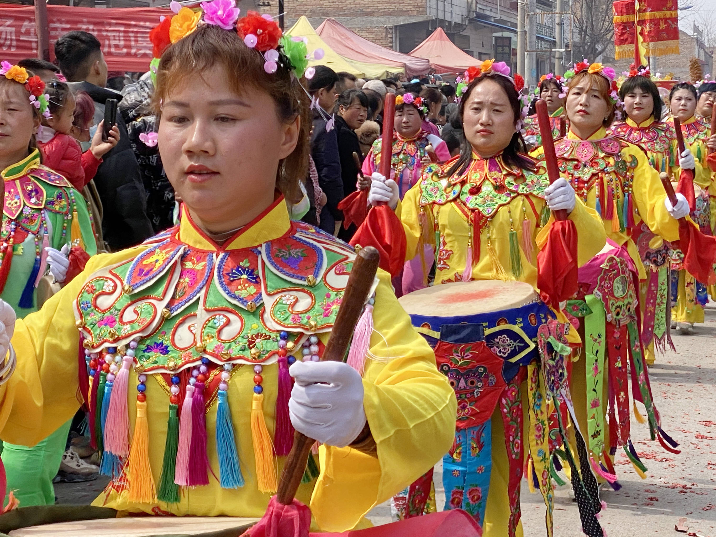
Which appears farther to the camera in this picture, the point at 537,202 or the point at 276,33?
the point at 537,202

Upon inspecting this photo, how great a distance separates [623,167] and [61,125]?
2977 millimetres

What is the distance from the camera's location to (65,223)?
4.04 m

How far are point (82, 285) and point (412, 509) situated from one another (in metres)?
1.95

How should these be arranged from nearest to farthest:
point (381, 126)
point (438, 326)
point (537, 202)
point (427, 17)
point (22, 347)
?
point (22, 347)
point (438, 326)
point (537, 202)
point (381, 126)
point (427, 17)

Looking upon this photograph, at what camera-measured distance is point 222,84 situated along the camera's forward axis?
188 centimetres

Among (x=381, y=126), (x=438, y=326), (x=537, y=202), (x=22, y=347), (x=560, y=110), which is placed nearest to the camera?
(x=22, y=347)

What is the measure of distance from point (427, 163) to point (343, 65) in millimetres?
10870

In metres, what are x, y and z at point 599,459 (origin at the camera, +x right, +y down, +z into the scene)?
(1.17, 0.92, 4.61)

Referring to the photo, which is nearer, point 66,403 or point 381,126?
point 66,403

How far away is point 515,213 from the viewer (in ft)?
13.0

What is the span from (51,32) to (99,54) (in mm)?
2939

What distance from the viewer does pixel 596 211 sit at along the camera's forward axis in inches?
193

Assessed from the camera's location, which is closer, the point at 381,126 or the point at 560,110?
the point at 560,110

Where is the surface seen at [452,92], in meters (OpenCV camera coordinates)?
(1.35, -2.50, 13.53)

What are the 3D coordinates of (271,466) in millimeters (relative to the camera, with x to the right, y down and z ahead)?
(-164, 376, 1808)

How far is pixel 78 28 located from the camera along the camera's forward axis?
8.38 meters

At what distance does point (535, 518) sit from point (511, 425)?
1059 millimetres

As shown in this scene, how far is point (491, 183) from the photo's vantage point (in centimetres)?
404

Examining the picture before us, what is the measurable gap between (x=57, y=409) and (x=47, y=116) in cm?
262

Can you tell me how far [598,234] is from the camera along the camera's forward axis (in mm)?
4020

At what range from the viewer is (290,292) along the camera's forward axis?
75.5 inches

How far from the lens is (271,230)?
2.01 metres
